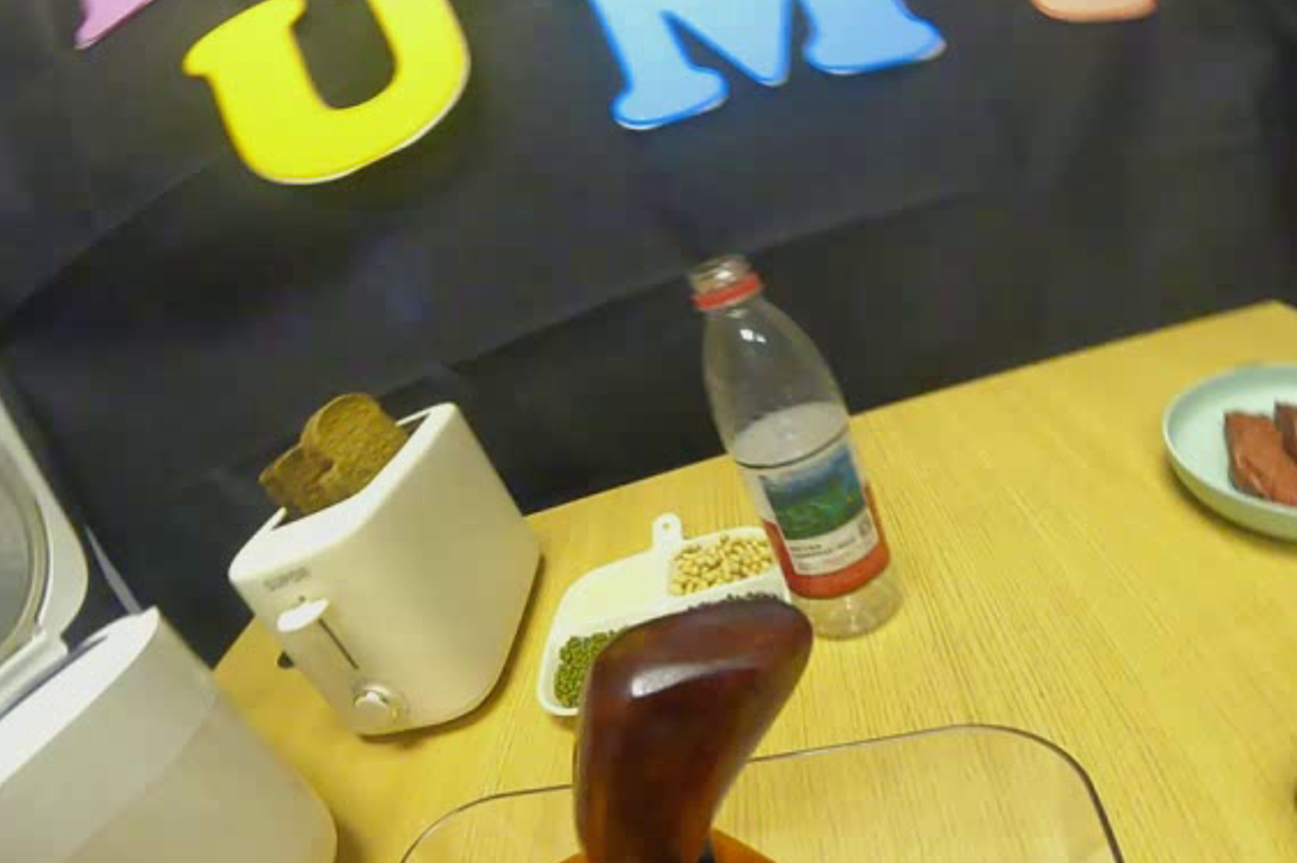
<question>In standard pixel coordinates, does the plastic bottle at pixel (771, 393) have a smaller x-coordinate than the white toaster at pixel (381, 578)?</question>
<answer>no</answer>
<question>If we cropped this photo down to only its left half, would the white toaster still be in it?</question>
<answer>yes</answer>
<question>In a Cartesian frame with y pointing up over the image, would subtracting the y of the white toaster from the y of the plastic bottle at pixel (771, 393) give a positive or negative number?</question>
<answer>positive</answer>
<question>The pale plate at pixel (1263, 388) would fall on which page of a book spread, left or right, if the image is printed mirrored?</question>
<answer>left</answer>
